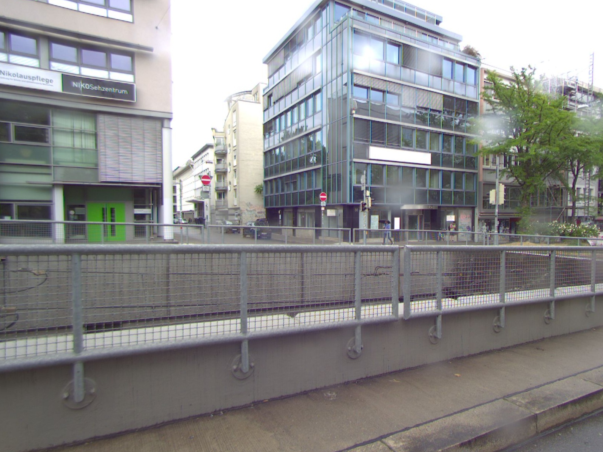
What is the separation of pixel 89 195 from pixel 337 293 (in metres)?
16.0

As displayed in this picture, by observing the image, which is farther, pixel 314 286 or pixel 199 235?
pixel 314 286

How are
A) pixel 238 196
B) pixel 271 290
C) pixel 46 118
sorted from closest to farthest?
pixel 271 290 → pixel 46 118 → pixel 238 196

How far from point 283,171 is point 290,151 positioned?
2195 millimetres

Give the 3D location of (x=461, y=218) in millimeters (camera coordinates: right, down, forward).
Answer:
(14737, -628, 33480)

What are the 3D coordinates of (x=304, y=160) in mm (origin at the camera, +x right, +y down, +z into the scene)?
(313, -5644, 33522)

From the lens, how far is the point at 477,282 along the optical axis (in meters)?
3.85

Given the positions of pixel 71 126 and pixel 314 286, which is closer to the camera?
pixel 314 286

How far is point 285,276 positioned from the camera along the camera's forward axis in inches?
459

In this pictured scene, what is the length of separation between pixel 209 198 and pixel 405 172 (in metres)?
45.8

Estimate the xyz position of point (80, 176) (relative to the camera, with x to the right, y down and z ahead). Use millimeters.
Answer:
(-11293, -2413, 20091)

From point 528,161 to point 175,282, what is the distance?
30.2 meters

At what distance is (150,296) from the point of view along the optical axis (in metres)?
10.0

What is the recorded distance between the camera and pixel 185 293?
10.4m

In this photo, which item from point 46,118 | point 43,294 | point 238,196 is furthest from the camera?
point 238,196

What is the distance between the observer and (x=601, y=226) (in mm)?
39309

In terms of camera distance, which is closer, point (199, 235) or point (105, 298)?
point (105, 298)

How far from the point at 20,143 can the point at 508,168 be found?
107 feet

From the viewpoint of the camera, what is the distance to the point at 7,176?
18.7m

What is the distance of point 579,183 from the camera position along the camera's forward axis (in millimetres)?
42658

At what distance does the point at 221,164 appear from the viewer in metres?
59.3

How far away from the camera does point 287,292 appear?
1166 centimetres

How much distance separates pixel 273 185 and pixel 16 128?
2396 centimetres
